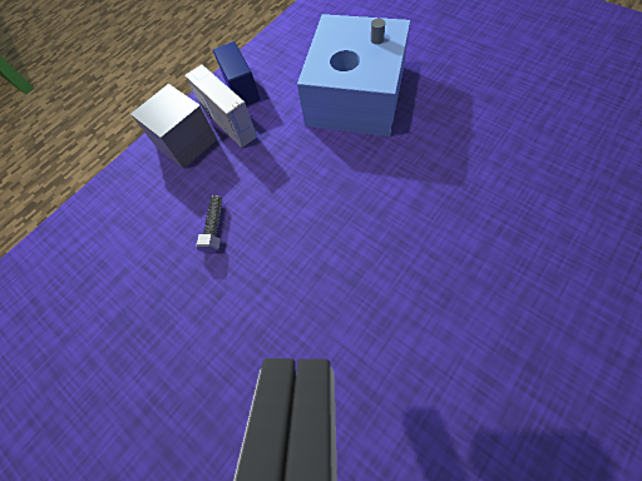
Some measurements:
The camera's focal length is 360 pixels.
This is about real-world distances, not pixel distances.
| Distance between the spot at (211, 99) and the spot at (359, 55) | 0.146m |
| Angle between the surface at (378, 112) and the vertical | 0 deg |
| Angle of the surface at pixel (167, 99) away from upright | 90 deg |
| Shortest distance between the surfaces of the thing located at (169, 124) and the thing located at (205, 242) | 0.058m |
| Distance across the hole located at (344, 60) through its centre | 0.029m |
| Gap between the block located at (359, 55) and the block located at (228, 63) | 0.058m |
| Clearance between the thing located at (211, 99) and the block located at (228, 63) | 0.009m |
